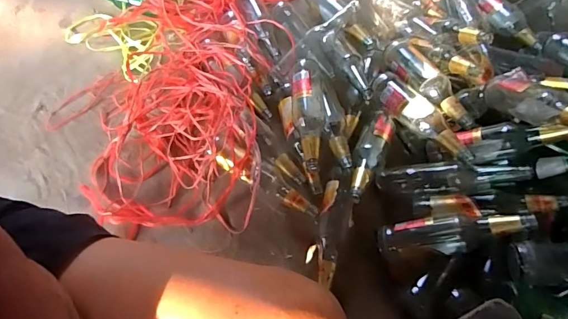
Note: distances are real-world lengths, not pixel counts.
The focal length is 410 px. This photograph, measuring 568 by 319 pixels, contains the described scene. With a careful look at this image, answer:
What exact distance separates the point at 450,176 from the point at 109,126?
2.362ft

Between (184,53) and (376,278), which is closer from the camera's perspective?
(376,278)

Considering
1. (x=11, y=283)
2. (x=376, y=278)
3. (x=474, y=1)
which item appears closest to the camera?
(x=11, y=283)

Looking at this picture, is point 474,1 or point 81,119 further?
point 474,1

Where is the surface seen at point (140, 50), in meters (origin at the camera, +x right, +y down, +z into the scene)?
(-0.378, -0.285, 1.016)

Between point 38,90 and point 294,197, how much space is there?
0.682 metres

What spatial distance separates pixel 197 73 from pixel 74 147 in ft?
1.096

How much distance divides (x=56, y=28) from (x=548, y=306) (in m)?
1.265

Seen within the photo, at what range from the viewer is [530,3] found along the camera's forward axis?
4.067 ft

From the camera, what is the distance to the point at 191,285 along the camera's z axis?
29.7 cm

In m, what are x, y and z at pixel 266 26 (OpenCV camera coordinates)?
(-0.047, -0.351, 1.036)

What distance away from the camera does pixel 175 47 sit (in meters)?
0.969

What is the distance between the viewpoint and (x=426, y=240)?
78.3 cm

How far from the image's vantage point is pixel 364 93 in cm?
86.9

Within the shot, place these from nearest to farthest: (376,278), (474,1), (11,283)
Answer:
(11,283) < (376,278) < (474,1)

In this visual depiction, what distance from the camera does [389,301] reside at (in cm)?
78.2

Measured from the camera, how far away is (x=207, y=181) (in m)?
0.864

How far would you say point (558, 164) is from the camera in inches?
30.94

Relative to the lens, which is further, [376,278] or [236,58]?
[236,58]

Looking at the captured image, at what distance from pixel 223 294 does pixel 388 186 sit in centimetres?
62.7

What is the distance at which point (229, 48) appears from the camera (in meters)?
0.958

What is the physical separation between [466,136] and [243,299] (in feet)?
2.213

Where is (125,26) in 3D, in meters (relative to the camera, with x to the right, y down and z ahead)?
(-0.424, -0.354, 1.029)
